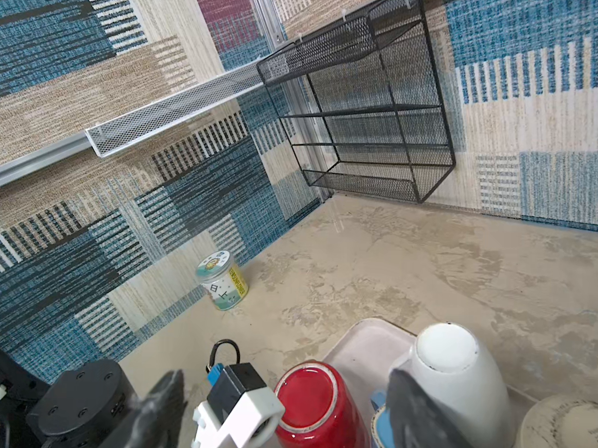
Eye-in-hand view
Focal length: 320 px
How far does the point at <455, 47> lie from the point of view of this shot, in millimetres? ~520 mm
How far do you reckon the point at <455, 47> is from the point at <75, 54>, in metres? ~0.691 m
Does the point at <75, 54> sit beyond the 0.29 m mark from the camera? Yes
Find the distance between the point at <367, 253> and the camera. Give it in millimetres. ~643 mm
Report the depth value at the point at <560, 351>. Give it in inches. ~14.4 in
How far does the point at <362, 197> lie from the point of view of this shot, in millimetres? ~852 mm
